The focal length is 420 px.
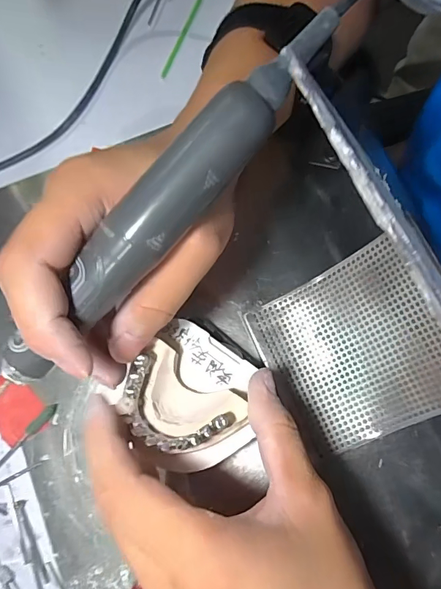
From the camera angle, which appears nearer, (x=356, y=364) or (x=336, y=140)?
(x=336, y=140)

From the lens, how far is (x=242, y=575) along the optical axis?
0.484 ft

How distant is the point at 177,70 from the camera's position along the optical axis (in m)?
0.322

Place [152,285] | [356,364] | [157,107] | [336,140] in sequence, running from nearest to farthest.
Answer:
[336,140]
[152,285]
[356,364]
[157,107]

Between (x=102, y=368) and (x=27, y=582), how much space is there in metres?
0.141

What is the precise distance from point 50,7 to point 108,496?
1.248 ft

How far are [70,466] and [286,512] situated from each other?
144mm

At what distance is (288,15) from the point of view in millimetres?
246

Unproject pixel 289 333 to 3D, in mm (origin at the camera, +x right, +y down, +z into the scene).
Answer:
(44, 24, 258)

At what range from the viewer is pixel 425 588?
0.224 m

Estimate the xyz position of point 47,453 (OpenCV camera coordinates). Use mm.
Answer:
(-100, 94, 262)

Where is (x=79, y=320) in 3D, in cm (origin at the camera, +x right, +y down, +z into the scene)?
(-5.5, 1.1, 17.5)

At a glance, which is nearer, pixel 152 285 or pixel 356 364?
pixel 152 285

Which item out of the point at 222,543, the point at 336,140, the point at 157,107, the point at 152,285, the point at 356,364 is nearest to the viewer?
the point at 336,140

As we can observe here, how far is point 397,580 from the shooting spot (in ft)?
0.742

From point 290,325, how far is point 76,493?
15.9cm

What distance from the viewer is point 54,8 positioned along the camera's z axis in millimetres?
361

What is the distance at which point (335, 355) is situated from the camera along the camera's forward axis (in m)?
0.247

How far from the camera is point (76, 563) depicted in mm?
247

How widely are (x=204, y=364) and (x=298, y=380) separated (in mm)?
60

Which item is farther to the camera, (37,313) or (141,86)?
(141,86)

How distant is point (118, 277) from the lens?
0.177 m

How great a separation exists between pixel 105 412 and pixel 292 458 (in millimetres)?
86
